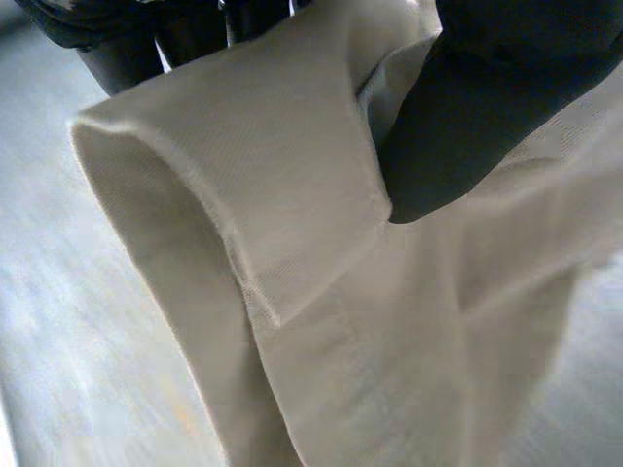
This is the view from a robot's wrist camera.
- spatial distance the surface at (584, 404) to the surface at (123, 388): 64.9 centimeters
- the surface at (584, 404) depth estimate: 49.5 centimeters
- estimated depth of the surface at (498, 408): 50.4 centimeters
